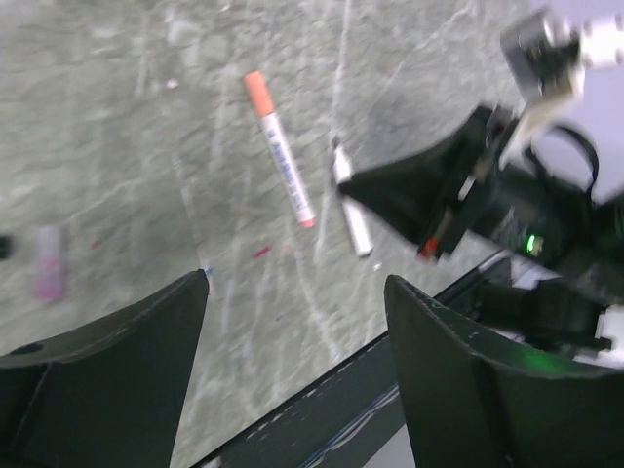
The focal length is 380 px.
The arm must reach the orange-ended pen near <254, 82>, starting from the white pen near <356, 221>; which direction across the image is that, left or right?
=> left
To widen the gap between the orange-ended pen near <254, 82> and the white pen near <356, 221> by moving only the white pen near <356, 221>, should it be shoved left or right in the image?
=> right
